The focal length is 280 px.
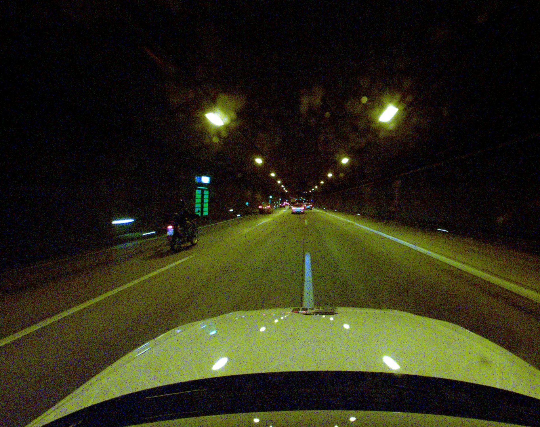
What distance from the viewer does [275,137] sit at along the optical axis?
49.4 ft

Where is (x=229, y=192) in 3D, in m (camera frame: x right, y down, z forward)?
(-4.46, -2.45, 33.07)

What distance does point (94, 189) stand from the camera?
41.2ft

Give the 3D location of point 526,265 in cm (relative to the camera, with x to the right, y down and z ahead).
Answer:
(577, 118, 557)

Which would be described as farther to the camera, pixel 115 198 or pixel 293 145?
pixel 293 145

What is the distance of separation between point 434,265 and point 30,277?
9.10m

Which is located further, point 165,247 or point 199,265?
point 165,247

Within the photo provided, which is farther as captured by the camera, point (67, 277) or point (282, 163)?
point (282, 163)

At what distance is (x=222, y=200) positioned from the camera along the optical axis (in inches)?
1189

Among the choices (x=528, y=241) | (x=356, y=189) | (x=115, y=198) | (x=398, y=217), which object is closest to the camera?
(x=528, y=241)

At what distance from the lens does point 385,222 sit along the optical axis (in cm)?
1961

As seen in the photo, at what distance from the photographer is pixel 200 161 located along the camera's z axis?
2319cm

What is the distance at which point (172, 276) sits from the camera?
21.2 ft

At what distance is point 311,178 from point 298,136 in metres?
25.9

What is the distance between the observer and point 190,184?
2180 cm

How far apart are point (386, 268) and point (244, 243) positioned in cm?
618

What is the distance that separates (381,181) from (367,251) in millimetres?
19988

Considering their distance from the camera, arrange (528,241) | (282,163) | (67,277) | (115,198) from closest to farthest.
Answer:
(67,277), (528,241), (115,198), (282,163)

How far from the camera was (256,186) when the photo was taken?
53656mm

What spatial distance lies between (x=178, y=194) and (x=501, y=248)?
18.0 meters

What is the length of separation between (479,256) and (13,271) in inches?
465

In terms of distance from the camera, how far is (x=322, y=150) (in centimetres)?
1812

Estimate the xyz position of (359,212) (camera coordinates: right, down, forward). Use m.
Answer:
(11.90, -0.10, 35.59)
